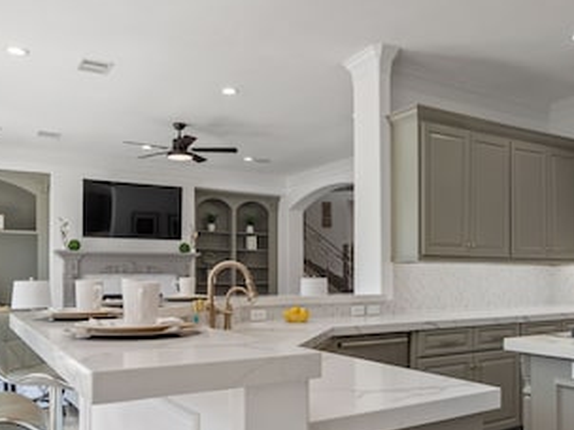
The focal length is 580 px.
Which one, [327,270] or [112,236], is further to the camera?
[327,270]

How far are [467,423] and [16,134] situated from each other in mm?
7165

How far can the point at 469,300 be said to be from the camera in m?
4.91

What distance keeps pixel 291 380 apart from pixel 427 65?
4.14m

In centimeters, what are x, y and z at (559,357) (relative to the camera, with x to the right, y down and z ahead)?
(110, 58, 223)

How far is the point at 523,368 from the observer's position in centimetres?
244

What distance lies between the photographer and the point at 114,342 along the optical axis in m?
1.21

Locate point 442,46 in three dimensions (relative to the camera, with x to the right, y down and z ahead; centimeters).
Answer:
(115, -122, 433)

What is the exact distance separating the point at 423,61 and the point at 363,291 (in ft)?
6.07

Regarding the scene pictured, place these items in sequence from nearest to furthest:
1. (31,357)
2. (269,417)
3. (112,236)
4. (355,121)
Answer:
(269,417), (31,357), (355,121), (112,236)

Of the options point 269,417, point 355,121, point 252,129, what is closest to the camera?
point 269,417

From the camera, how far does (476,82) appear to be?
498 centimetres

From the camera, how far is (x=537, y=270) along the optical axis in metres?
5.39

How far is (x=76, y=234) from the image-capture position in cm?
827

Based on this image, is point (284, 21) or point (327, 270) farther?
point (327, 270)

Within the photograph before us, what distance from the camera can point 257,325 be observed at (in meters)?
3.55

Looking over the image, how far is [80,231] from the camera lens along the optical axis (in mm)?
8294

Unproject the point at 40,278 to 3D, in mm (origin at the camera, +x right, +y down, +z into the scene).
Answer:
(-3379, 904, 8150)

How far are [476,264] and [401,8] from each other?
2287 millimetres

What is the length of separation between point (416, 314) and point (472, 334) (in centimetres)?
59

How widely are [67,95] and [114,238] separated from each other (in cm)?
316

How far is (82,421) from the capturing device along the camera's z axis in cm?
203

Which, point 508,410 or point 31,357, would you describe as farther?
point 508,410
